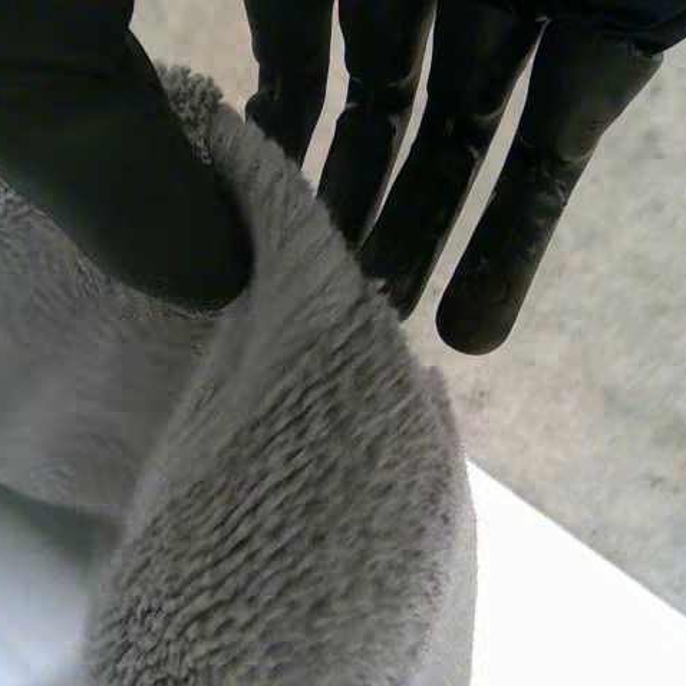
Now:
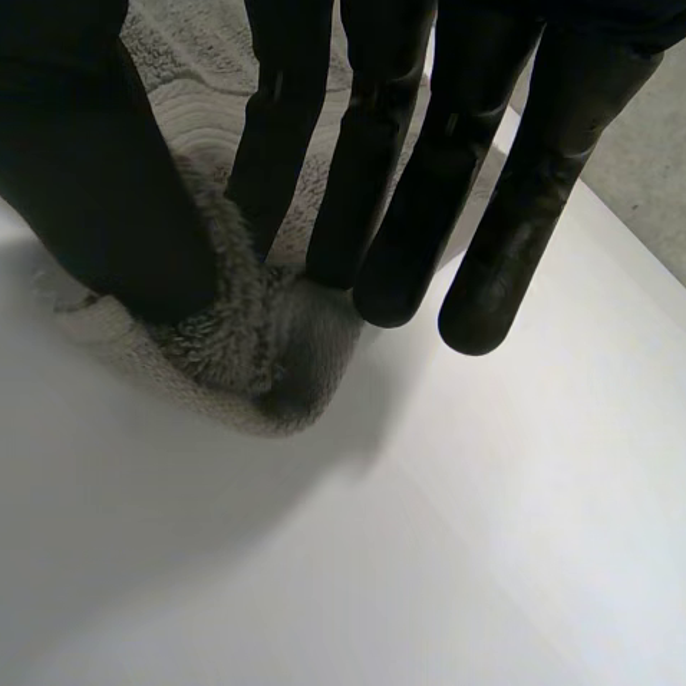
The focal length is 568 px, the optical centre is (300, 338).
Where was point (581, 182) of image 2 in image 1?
[541, 516]
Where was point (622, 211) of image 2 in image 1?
[584, 536]
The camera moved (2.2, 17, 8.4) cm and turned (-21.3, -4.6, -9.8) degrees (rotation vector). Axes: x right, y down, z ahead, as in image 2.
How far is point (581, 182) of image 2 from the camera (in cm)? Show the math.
In image 1: (541, 516)
Lens distortion: small
Without the rotation = (541, 516) rotated by (21.3, 4.6, 9.8) degrees = (565, 344)
Shift in y = 344 - 182 = 162 px
Pixels from centre = 344 - 338 = 6 px
Depth = (focal length * move down - pixels from centre * move ahead) / shift = (568 * 17 - 6 * 8.4) / 162 = (9656 - 50.4) / 162 = 9605.6 / 162 = 59.3 cm
